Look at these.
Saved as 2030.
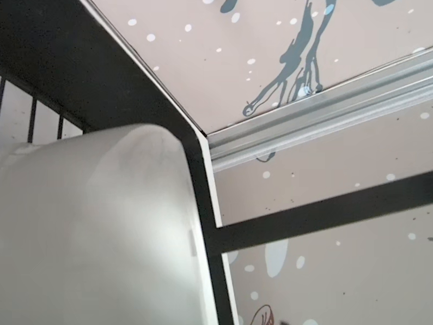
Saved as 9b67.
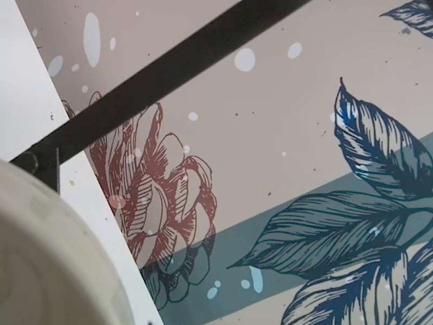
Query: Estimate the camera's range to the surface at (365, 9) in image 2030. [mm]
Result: 420
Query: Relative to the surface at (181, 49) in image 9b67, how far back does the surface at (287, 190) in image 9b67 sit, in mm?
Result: 318
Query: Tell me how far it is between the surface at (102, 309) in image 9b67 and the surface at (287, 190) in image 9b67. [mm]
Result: 375
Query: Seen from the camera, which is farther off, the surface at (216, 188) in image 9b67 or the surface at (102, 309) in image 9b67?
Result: surface at (216, 188) in image 9b67
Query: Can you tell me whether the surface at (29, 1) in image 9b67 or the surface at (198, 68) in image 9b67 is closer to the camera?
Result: surface at (198, 68) in image 9b67
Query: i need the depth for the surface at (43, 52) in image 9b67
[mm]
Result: 463
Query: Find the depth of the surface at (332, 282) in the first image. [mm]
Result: 460
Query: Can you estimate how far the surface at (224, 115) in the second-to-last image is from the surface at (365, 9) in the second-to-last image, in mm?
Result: 195
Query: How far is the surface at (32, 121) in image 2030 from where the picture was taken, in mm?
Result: 175
